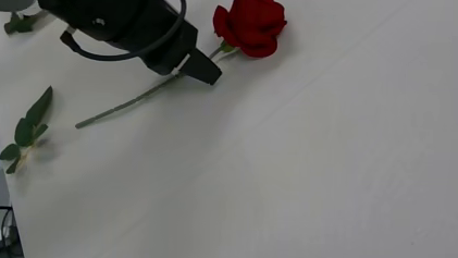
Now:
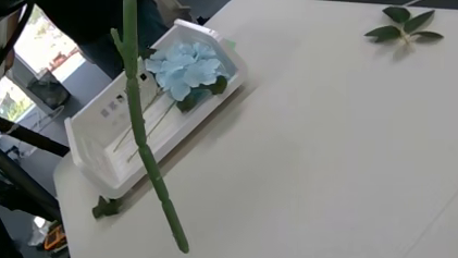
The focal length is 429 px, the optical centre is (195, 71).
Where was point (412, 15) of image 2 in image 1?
out of view
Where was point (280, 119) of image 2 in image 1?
out of view
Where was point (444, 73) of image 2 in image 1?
out of view
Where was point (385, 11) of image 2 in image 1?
out of view
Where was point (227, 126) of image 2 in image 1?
out of view
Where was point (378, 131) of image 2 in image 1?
out of view
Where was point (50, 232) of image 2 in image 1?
out of view
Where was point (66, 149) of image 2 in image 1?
out of view
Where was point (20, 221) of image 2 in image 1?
out of view
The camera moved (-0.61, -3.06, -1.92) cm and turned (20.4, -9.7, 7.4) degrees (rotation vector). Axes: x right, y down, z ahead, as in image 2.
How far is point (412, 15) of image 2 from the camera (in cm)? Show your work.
Match in image 1: out of view, so can't triangulate
Estimated depth ≈ 69.5 cm
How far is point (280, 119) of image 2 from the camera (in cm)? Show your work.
Match in image 1: out of view, so can't triangulate
Estimated depth ≈ 71.2 cm
